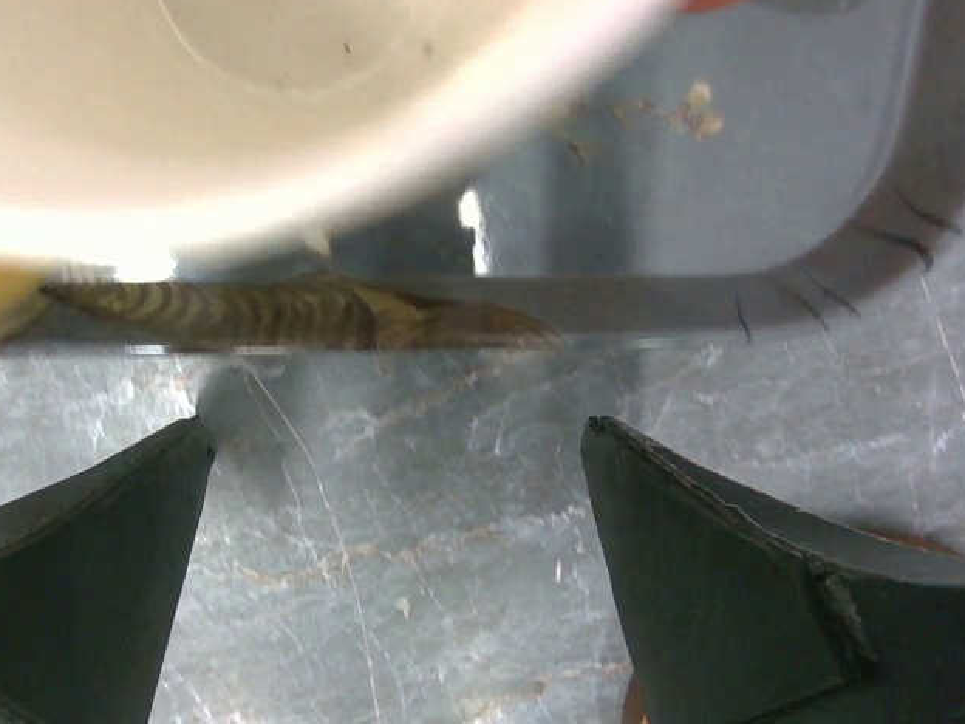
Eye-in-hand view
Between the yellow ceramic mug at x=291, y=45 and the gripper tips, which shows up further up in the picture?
the yellow ceramic mug at x=291, y=45

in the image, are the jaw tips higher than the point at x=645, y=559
yes

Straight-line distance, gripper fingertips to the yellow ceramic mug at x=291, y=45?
approximately 8.2 centimetres

